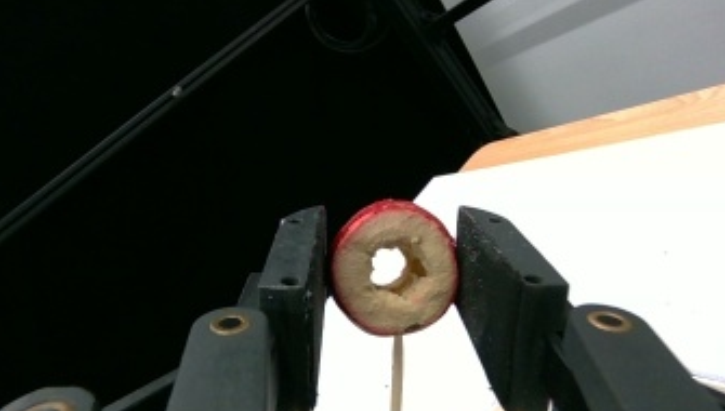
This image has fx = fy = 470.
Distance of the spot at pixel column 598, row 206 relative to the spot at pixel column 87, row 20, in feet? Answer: 4.3
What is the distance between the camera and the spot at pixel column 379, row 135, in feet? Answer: 5.3
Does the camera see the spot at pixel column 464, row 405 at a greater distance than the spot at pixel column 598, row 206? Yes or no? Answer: No
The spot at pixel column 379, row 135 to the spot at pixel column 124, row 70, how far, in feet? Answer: 2.6
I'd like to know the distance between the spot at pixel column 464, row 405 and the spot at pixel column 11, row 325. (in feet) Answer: 4.1
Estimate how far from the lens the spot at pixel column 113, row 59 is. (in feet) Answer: 4.0
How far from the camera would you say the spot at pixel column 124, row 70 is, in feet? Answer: 4.1
